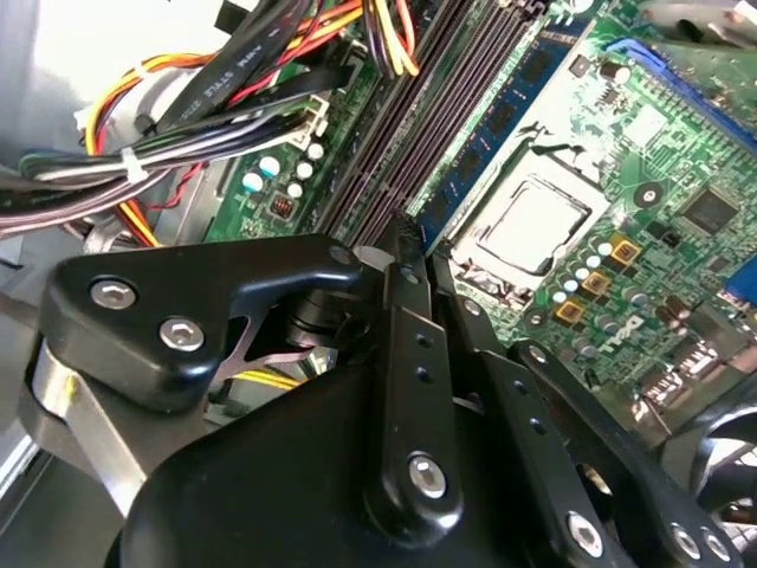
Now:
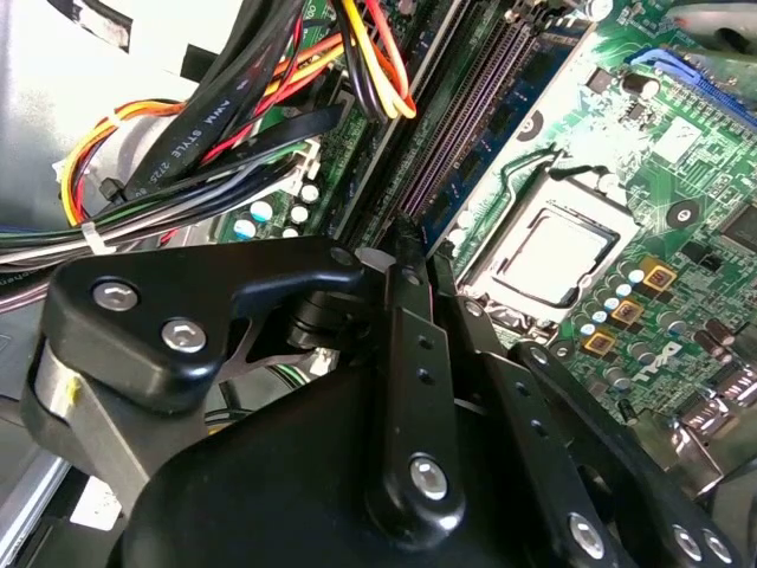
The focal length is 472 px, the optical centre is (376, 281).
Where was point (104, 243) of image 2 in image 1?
[141, 167]
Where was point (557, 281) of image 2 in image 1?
[534, 249]
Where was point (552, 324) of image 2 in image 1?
[528, 292]
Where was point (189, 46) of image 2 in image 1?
[226, 2]
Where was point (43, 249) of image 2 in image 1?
[81, 168]
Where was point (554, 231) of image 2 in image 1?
[533, 202]
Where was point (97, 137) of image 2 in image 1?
[123, 87]
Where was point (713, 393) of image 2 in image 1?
[670, 367]
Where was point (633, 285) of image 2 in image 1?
[602, 258]
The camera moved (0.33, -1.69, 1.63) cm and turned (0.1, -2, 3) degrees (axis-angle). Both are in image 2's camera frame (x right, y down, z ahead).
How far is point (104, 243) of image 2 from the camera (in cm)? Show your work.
In image 1: (141, 167)
Lens distortion: small
Without the rotation = (141, 167) rotated by (-0.1, 2, -3) degrees = (156, 182)
Shift in y = 182 - 243 = -61 px
Pixels from centre = 182 - 281 = -99 px
Depth = (focal length · move down - pixels from centre · move ahead) / shift = (472 · (-1.69) - (-99) · 1.63) / (-61) = (-797.68 - (-161.37)) / (-61) = -636.31 / (-61) = 10.4 cm
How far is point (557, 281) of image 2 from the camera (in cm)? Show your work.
In image 1: (534, 249)
Lens distortion: small
Without the rotation = (534, 249) rotated by (-0.1, 2, -3) degrees = (551, 241)
Shift in y = 241 - 281 = -40 px
Pixels from centre = 241 - 281 = -40 px
Depth = (focal length · move down - pixels from centre · move ahead) / shift = (472 · (-1.69) - (-40) · 1.63) / (-40) = (-797.68 - (-65.2)) / (-40) = -732.48 / (-40) = 18.3 cm
